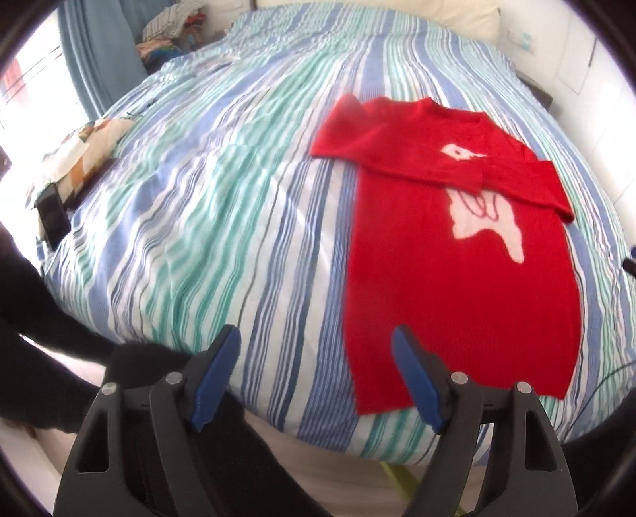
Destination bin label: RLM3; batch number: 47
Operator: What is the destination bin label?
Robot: The destination bin label is RLM3.
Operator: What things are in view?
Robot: Red sweater, striped bedding, pillow, blue curtain, gripper jaws.
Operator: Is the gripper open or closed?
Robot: The gripper is open.
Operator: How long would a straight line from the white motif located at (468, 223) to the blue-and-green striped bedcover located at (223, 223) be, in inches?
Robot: The distance from the white motif located at (468, 223) to the blue-and-green striped bedcover located at (223, 223) is 10.2 inches.
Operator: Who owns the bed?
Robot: Can't tell from the photo.
